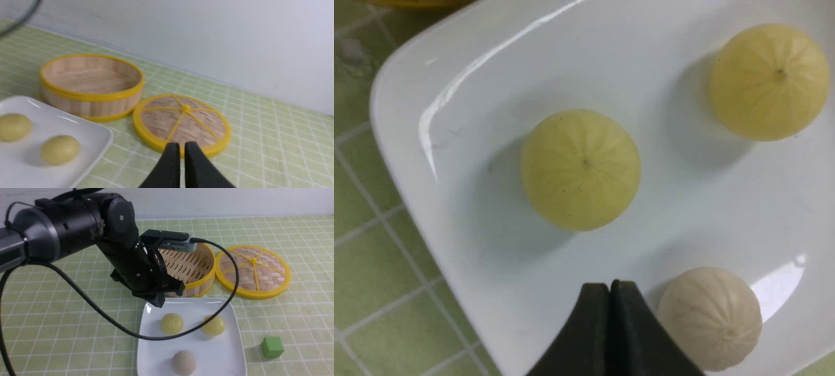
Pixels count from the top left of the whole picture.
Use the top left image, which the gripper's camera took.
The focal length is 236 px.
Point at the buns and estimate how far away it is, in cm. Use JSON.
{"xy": [14, 126], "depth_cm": 37.0}
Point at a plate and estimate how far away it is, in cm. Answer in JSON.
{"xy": [86, 133], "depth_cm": 43.8}
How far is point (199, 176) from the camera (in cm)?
8.3
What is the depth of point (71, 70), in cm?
57.5
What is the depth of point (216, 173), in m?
0.085
